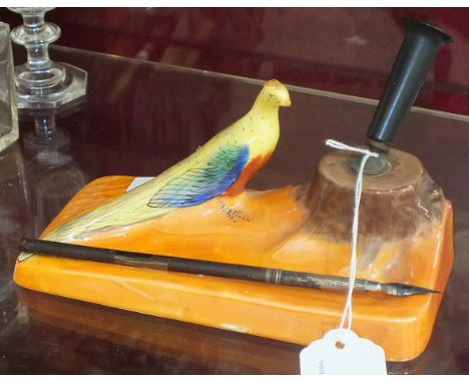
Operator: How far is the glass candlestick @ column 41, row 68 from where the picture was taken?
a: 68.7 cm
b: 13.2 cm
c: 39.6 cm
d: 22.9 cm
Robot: a
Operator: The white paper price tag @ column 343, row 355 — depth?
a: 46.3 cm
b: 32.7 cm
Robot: a
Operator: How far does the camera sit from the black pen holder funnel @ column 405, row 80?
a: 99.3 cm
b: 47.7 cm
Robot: b
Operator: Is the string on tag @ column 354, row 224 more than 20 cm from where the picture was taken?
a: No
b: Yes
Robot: b
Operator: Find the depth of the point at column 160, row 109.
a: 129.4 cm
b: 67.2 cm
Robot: b
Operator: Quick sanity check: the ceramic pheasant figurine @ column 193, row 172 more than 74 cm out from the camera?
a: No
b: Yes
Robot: a
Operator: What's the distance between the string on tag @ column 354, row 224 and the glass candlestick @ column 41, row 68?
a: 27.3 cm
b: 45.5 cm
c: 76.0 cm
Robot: a
